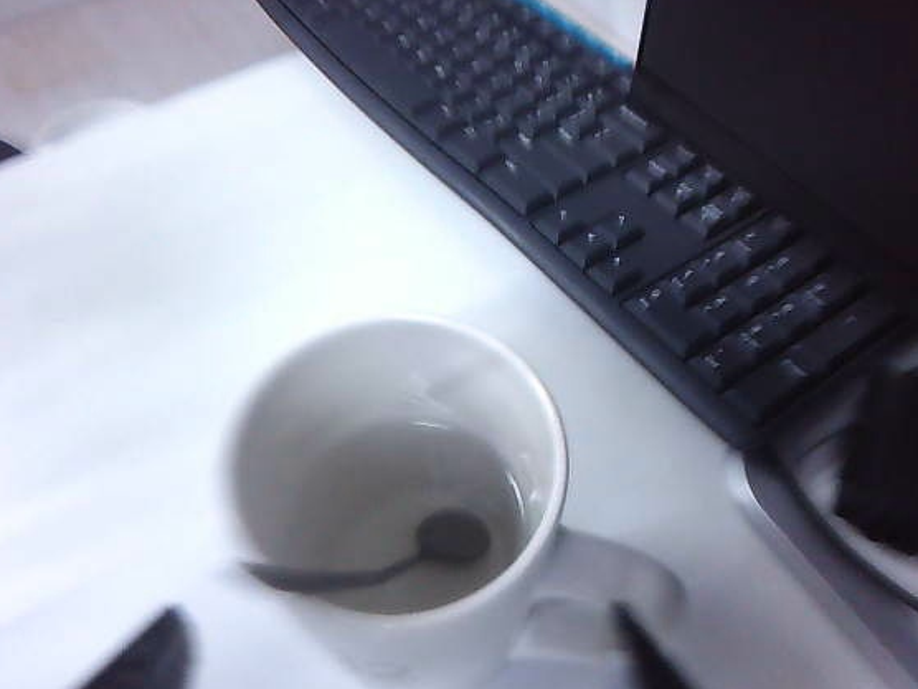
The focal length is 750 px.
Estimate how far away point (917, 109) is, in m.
0.214
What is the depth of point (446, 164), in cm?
38.3
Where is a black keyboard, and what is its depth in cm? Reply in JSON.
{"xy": [730, 301], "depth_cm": 32.0}
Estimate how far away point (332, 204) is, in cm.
40.6
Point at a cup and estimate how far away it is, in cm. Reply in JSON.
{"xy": [392, 420], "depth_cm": 22.2}
